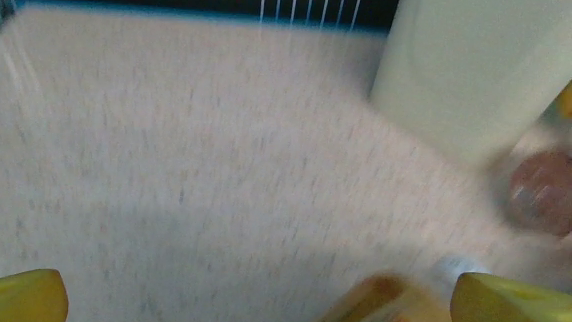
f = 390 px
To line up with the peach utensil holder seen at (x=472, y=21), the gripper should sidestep right.
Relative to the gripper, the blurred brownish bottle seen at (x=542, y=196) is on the right.
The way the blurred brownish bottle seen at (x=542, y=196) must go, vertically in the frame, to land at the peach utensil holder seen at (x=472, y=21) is up.
